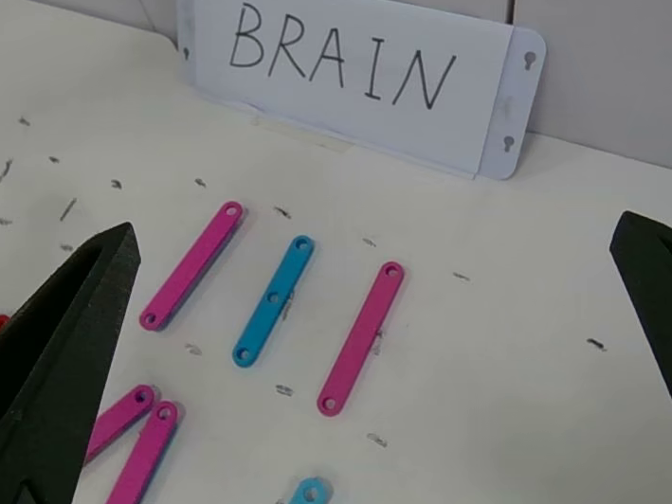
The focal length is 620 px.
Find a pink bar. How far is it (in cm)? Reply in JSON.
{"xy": [169, 298], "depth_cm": 49.5}
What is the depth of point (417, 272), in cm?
48.2
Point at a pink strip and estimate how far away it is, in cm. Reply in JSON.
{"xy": [346, 369], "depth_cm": 44.5}
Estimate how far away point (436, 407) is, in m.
0.427
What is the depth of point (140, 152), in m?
0.599
